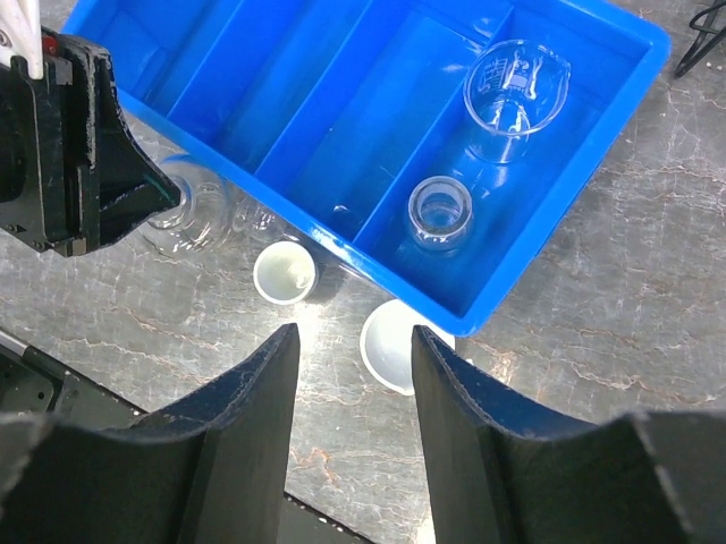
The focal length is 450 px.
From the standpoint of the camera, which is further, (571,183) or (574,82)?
(574,82)

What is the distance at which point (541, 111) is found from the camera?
29.0 centimetres

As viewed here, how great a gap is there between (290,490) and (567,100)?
0.357 meters

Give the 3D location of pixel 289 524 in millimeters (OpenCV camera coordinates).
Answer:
(-54, 192, 336)

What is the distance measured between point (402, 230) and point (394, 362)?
97 mm

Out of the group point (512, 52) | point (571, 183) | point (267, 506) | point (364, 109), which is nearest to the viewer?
point (267, 506)

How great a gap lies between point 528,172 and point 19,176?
30.0 centimetres

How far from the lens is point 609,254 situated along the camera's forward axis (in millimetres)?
309

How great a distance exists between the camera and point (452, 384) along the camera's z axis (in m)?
0.093

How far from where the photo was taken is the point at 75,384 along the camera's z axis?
380 millimetres

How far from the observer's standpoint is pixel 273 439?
101 mm

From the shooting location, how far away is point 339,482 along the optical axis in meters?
0.332

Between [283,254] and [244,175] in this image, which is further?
[283,254]

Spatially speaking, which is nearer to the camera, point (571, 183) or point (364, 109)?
point (571, 183)

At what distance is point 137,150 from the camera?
236 millimetres

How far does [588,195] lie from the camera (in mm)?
314

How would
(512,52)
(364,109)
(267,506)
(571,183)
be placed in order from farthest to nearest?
(364,109) > (512,52) > (571,183) > (267,506)

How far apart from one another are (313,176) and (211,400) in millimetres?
281

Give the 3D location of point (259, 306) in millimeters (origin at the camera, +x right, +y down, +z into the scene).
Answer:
(-81, 27, 355)

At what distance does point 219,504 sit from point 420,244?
0.227 meters

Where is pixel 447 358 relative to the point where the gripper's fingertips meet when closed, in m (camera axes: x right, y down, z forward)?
(0.023, 0.000, -0.040)

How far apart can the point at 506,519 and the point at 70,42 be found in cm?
22.9

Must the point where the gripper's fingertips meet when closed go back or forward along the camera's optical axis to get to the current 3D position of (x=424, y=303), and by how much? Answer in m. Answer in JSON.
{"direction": "forward", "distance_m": 0.098}

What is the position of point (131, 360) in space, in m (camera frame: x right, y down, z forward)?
(-0.194, 0.074, 0.373)

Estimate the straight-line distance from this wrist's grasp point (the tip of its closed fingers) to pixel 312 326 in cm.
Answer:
20.0

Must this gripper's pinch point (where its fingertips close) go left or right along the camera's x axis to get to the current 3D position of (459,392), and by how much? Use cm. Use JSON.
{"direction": "right", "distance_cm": 2.2}

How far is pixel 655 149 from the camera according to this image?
308 millimetres
